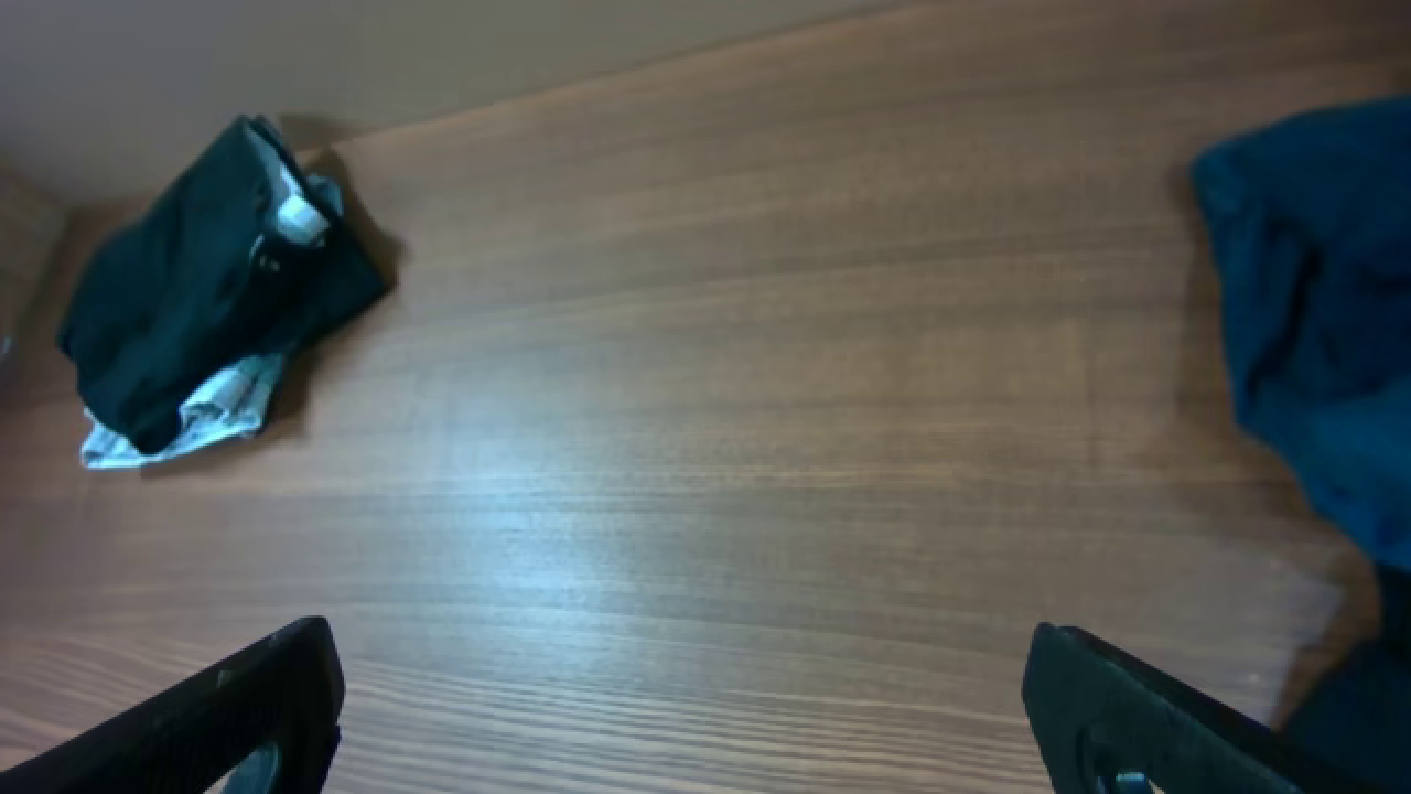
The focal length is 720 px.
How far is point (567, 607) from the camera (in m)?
0.46
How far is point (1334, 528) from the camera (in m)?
0.34
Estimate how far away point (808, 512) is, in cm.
43.0
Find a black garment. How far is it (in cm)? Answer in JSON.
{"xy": [203, 294], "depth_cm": 57.2}
